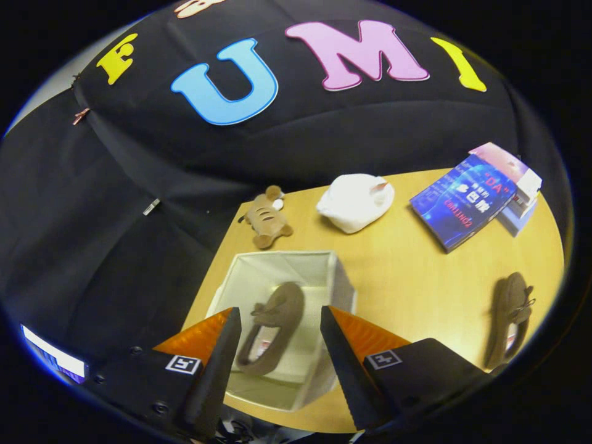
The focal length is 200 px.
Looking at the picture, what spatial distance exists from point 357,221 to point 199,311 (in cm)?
54.1

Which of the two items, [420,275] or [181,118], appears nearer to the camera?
[420,275]

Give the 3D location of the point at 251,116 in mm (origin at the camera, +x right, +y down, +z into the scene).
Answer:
(-132, -386, 552)

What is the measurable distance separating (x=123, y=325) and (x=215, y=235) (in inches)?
27.58

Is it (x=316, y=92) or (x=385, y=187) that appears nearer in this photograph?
(x=385, y=187)

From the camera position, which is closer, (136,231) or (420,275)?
(420,275)

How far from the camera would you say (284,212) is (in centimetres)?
67.3

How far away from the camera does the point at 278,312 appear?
14.08 inches

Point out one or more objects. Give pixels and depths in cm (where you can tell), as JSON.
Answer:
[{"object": "book", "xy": [463, 200]}, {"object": "plush toy", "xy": [266, 217], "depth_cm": 58.4}, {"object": "pale box", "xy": [244, 274], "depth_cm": 34.5}]

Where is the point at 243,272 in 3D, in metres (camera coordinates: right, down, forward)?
(-0.093, 0.105, 0.344)

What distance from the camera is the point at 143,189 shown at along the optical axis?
74.9 cm

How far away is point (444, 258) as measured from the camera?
1.085 feet

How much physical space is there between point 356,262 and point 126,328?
0.929 m

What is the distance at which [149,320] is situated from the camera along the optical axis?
60.0cm

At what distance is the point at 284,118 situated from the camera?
0.550 meters

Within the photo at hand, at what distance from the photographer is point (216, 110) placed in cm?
53.3

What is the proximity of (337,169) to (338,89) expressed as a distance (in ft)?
1.049

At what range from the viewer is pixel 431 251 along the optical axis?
0.357 metres
